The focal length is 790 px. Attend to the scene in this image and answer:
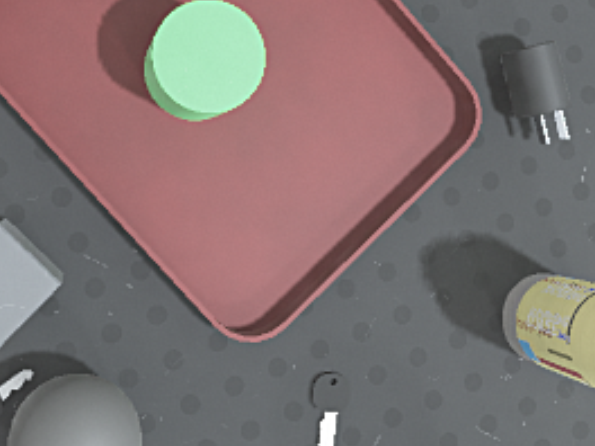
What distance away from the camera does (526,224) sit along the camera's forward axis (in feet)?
1.640

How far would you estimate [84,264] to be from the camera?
43.0 cm

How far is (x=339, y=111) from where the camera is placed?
1.512ft

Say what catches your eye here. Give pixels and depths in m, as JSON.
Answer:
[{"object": "tray", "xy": [258, 165], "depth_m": 0.450}, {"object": "block", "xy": [1, 282], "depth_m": 0.377}, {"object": "ball", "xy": [75, 444], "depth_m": 0.370}, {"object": "cylinder", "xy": [203, 59], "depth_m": 0.385}]

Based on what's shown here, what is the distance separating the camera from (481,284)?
494 mm

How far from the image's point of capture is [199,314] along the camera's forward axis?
44.9cm
